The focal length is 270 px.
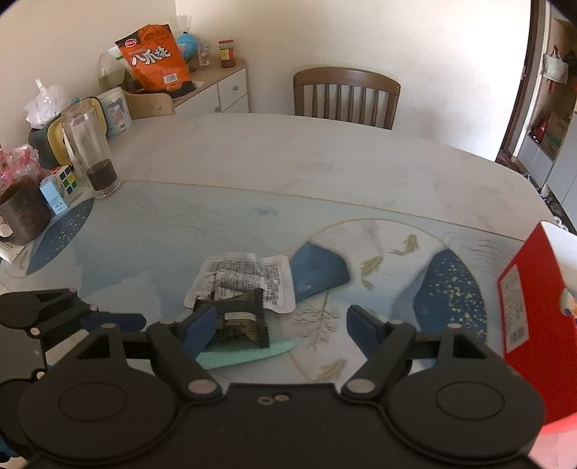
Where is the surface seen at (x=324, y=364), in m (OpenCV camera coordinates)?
(0.037, 0.104, 0.221)

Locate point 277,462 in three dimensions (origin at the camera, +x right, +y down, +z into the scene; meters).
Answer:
(-0.001, 0.036, 0.034)

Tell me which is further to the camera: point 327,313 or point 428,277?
point 428,277

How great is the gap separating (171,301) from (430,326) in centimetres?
27.4

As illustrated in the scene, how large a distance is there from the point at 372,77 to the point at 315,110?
29.6 cm

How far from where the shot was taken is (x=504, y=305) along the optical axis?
23.2 centimetres

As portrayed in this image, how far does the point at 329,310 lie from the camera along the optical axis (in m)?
0.258

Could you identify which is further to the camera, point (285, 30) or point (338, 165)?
point (285, 30)

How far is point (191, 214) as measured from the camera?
356 millimetres

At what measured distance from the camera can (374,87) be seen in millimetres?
918

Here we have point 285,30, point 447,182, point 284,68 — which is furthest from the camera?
point 284,68

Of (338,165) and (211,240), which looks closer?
(211,240)

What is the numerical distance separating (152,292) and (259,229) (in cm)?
15.0

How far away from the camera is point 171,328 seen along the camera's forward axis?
0.096 metres

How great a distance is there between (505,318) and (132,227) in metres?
0.504

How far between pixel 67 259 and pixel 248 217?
0.285 metres

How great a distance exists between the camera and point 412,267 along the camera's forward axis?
0.288 meters

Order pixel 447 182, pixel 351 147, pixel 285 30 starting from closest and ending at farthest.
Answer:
pixel 447 182, pixel 351 147, pixel 285 30

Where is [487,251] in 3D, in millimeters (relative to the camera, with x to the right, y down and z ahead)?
(291, 7, 300)

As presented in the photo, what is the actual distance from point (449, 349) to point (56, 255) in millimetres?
476

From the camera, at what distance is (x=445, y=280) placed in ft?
0.898

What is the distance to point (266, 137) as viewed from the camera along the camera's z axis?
1.661ft

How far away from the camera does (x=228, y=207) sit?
1.194ft
